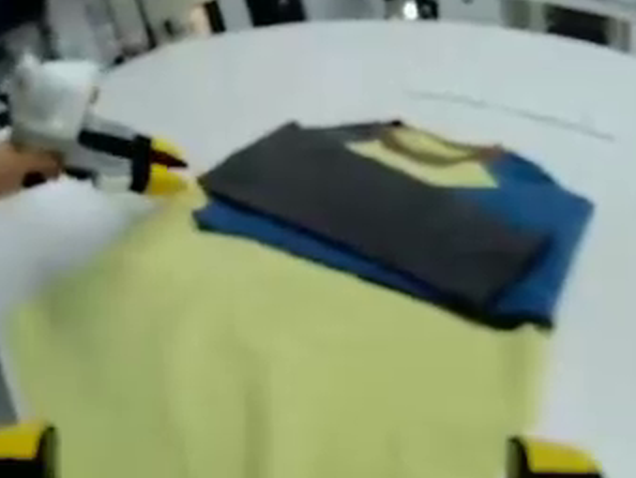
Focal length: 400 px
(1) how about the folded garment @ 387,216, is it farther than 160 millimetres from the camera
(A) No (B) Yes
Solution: (B)
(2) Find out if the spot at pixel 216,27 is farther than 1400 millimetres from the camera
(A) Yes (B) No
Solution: (A)
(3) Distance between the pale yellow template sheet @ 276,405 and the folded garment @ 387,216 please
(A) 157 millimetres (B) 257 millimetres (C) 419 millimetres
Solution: (A)
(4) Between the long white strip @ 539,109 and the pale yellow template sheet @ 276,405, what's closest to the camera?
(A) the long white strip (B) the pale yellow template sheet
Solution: (B)
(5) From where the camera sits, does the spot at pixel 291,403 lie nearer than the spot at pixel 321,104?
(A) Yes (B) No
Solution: (A)
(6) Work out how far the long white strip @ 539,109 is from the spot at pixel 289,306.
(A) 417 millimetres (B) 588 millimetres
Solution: (A)
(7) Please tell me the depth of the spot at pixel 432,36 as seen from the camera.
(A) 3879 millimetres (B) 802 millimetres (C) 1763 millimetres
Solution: (B)
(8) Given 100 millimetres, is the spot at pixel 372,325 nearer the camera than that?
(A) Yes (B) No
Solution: (B)
